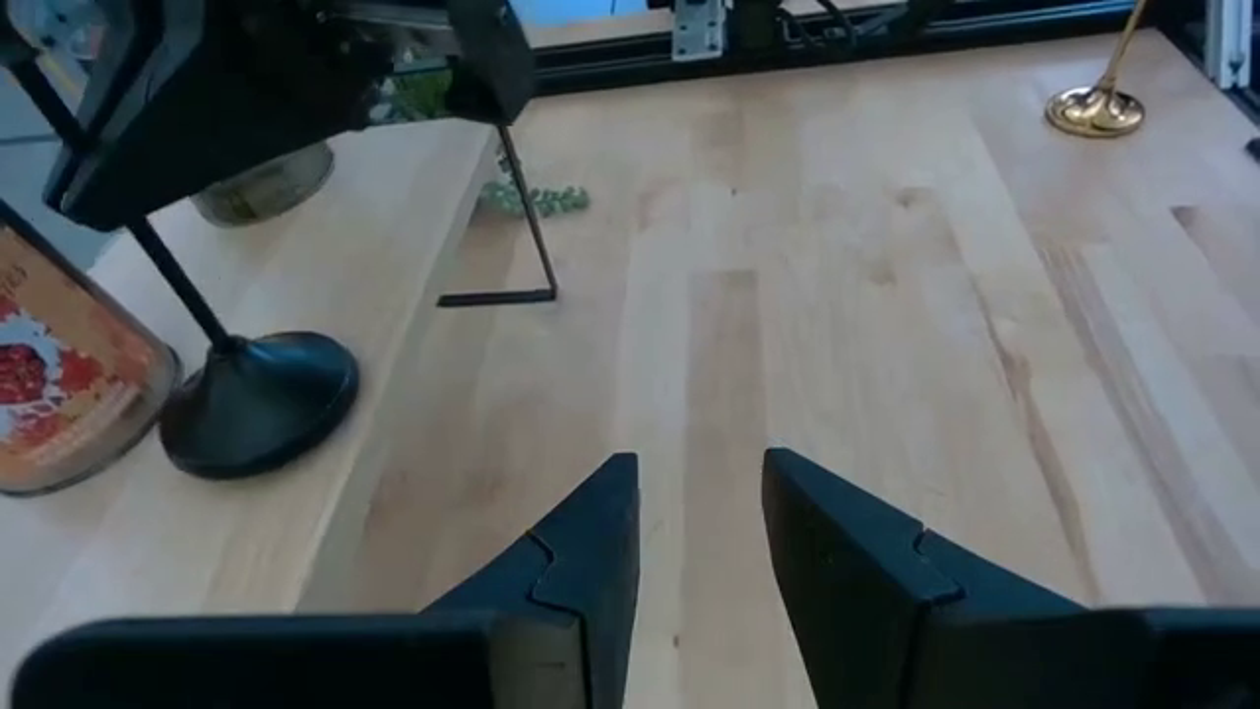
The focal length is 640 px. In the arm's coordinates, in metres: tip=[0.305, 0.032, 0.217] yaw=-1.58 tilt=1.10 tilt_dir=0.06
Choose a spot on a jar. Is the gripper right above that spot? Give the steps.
Jar: pixel (89, 371)
Spot straight below the gripper: below the image
Offset right in the image ≈ -0.208 m
Offset up in the image ≈ 0.087 m
Image right, in the arm's axes = (cos(yaw), sin(yaw)) = (cos(-1.58), sin(-1.58)) = (-0.009, -1.000)
Image up, in the arm's axes = (-sin(yaw), cos(yaw)) = (1.000, -0.009)
Move = offset right × image right + offset up × image up = -0.208 × (-0.009, -1.000) + 0.087 × (1.000, -0.009) = (0.089, 0.207) m
New position = tip + move = (0.305, 0.032) + (0.089, 0.207) = (0.394, 0.239) m
Length of the move = √(0.089² + 0.207²) = 0.225 m
Lined up (within 0.02 m)? 0.225 ≥ 0.02, so no
